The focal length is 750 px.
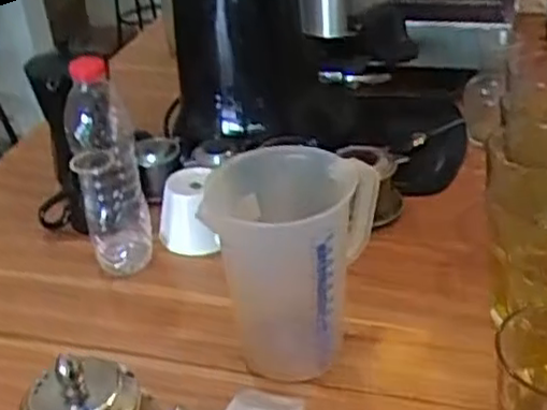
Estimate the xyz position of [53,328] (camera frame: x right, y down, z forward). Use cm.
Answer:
(-21.0, 11.8, 71.2)

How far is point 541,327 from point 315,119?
0.557 metres

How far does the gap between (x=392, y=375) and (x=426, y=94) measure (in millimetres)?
551

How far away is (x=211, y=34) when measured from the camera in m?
0.950

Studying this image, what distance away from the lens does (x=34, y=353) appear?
0.692m

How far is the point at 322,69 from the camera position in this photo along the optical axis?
0.914 metres

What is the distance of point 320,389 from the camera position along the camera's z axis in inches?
24.60

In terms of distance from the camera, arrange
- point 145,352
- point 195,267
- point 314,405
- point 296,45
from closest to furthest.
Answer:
point 314,405
point 145,352
point 195,267
point 296,45

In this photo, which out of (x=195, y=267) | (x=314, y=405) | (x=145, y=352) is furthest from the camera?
(x=195, y=267)

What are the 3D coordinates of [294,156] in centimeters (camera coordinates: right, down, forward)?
(1.8, -4.0, 62.0)

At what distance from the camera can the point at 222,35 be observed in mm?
956

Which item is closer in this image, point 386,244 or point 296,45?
point 386,244

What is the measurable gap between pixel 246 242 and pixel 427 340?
8.04 inches

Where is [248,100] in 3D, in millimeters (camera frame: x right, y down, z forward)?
(-33, -139, 996)

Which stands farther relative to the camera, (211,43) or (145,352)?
(211,43)

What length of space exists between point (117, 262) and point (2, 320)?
12.4 cm

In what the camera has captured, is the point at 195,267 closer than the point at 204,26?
Yes

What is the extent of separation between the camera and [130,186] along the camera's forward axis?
753 millimetres

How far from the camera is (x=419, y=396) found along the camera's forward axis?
60.9 centimetres

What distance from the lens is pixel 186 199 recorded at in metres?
0.777

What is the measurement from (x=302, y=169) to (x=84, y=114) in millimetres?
217

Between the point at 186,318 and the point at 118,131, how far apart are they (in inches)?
7.62

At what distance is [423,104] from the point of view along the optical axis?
109.1cm
